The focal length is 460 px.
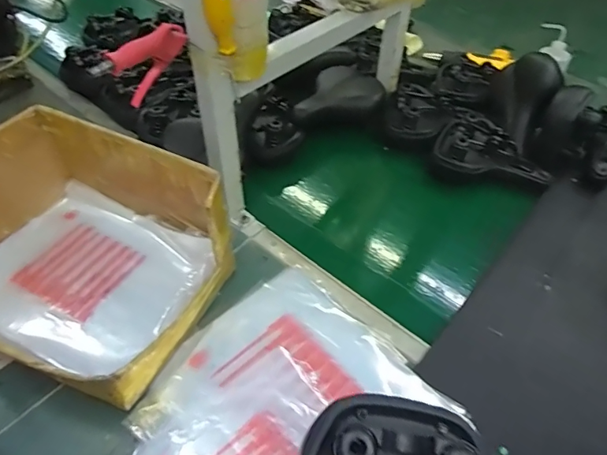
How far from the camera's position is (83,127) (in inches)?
30.41

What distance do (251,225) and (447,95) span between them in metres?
0.564

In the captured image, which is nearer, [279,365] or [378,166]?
[279,365]

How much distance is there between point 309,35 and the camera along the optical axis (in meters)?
0.832

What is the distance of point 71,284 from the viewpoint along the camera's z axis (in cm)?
81.8

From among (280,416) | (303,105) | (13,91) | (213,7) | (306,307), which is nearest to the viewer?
(213,7)

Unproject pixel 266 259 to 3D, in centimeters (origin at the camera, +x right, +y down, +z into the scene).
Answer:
(-6.7, 5.6, 86.3)

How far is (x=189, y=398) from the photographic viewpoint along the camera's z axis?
707 mm

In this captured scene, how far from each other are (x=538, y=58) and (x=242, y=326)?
0.867 metres

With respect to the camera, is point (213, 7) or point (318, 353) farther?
point (318, 353)

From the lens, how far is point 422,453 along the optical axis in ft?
1.420

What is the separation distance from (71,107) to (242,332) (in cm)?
90.1

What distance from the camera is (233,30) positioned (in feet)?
2.171

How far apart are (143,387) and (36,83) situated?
0.942 meters

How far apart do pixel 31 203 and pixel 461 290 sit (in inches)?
31.81

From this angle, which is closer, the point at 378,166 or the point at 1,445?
the point at 1,445

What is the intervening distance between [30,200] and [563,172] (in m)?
1.088

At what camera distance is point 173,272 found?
0.846m

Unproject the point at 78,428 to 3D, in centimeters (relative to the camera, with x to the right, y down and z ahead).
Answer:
(-31.7, 28.2, 67.9)

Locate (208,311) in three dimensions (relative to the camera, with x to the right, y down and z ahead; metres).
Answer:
(-0.160, 0.139, 0.795)

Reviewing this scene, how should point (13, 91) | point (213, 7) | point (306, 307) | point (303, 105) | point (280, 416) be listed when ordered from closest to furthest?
point (213, 7)
point (280, 416)
point (306, 307)
point (303, 105)
point (13, 91)

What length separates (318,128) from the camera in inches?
43.01

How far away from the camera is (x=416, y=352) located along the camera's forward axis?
748 millimetres
